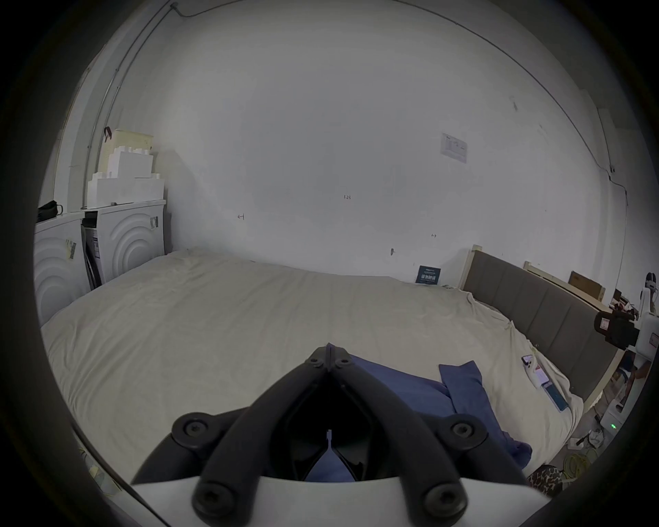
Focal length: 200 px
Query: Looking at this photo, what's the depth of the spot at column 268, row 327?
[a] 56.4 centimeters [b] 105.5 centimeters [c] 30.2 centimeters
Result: [a]
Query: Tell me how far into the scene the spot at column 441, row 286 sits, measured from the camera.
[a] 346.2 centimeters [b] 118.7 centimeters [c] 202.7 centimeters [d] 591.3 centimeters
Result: [b]
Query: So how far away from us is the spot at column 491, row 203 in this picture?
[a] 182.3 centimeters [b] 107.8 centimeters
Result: [b]
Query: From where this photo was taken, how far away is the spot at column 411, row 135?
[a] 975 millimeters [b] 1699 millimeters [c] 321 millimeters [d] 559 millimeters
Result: [a]
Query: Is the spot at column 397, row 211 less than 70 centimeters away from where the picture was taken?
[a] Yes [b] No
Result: [b]
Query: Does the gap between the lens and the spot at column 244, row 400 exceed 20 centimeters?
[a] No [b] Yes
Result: [b]
